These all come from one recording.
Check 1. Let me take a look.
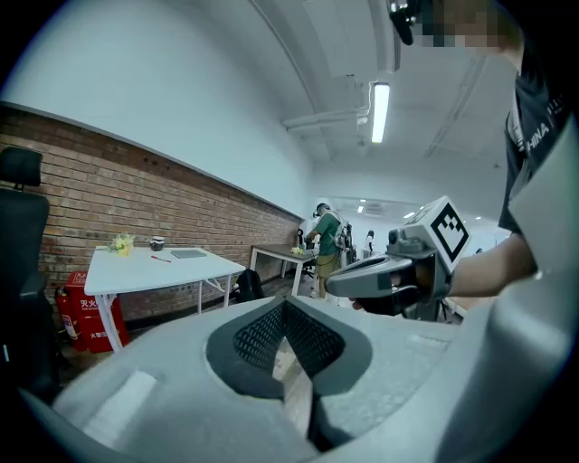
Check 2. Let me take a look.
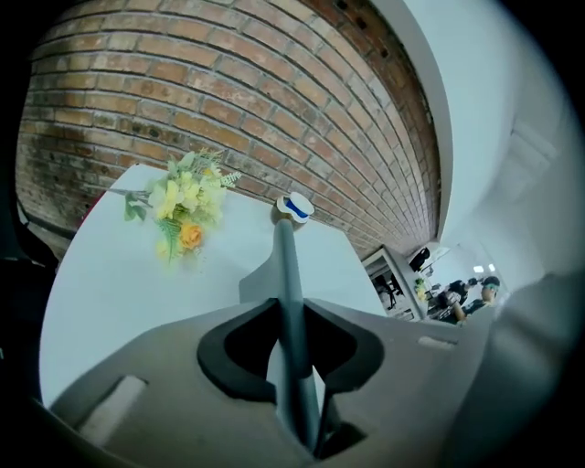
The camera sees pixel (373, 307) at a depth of 0.39 metres.
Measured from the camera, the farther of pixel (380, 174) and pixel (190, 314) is pixel (380, 174).
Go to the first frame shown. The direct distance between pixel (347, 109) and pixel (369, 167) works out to 1.97 metres.
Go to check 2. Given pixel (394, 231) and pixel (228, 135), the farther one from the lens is pixel (394, 231).
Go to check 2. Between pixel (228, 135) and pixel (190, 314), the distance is 0.43 metres.
